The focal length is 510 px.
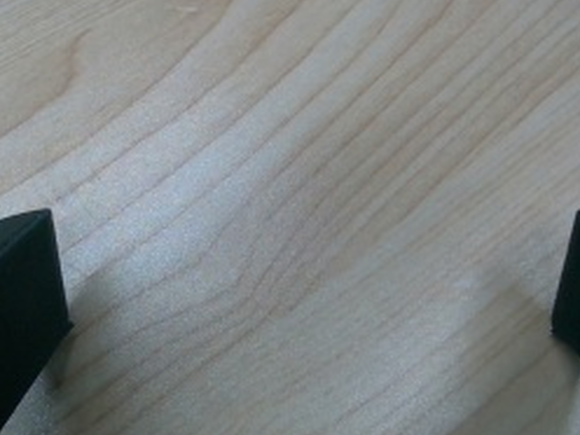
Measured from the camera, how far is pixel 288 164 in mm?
111

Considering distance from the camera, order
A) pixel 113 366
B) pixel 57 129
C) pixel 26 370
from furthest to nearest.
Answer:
pixel 57 129 > pixel 113 366 > pixel 26 370

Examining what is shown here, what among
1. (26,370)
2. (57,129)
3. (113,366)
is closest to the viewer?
(26,370)

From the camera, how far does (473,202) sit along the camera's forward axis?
0.358 ft

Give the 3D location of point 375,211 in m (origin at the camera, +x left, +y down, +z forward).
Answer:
(-0.018, -0.001, 0.107)

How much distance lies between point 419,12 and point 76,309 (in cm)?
10.8

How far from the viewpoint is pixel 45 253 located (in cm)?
7.6

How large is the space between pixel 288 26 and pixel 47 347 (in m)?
0.093

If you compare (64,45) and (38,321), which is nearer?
(38,321)

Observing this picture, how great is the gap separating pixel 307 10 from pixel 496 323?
87mm

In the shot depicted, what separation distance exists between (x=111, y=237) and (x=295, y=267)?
0.126ft

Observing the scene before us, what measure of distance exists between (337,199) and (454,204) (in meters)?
0.025

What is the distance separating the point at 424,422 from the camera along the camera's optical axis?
0.090 m

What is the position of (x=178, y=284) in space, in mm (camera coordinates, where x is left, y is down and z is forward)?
(22, 13, 99)

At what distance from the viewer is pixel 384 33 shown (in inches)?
5.03

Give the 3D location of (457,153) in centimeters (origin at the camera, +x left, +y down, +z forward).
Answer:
(-3.7, -1.4, 11.4)

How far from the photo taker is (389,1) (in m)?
0.133

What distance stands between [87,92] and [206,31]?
3.3 cm

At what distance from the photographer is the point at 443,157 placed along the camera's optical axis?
11.3cm

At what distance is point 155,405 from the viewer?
9.0 centimetres

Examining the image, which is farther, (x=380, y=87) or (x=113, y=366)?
(x=380, y=87)

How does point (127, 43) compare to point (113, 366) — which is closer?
point (113, 366)

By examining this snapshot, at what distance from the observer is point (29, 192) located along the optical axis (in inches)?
4.19
